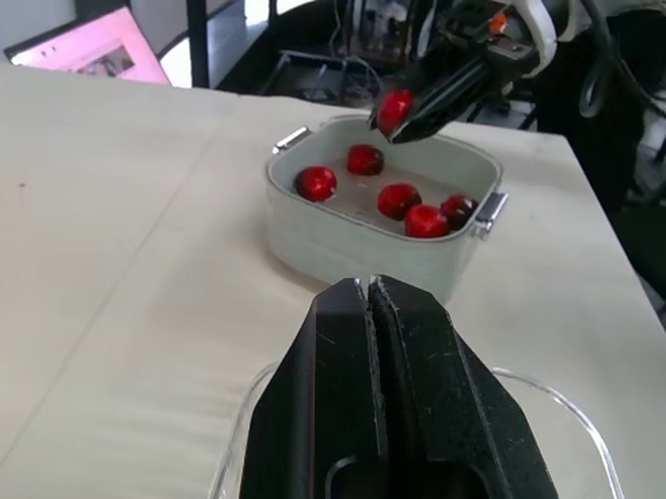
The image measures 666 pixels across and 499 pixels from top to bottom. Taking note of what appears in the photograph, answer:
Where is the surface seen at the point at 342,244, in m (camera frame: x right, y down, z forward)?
(0.006, -0.003, 0.336)

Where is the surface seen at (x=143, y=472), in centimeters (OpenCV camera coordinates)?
(-9.5, 11.2, 26.2)

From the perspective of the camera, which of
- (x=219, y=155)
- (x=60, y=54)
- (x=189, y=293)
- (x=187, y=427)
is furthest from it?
(x=60, y=54)

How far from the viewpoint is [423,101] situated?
322 mm

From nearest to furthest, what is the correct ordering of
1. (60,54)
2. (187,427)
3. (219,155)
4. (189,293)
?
1. (187,427)
2. (189,293)
3. (219,155)
4. (60,54)

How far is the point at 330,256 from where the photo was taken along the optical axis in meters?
0.349

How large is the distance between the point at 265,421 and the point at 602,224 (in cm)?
50.5

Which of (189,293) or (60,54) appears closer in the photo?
(189,293)

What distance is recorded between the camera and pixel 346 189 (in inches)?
17.11

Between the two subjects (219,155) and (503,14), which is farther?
(219,155)

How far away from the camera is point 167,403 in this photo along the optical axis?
0.296 metres

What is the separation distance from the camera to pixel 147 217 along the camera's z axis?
0.431 m

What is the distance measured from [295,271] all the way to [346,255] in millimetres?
66

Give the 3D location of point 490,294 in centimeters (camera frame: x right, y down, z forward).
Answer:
(11.6, 3.3, 39.8)

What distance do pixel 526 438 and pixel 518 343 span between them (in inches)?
12.57

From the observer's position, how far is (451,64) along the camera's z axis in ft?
1.067

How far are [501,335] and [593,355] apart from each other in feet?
0.205

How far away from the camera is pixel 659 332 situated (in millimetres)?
390

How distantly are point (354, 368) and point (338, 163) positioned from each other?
39.4 centimetres

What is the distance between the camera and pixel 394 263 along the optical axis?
0.326m

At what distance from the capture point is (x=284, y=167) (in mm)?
382

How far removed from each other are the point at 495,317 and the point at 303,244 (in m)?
0.146
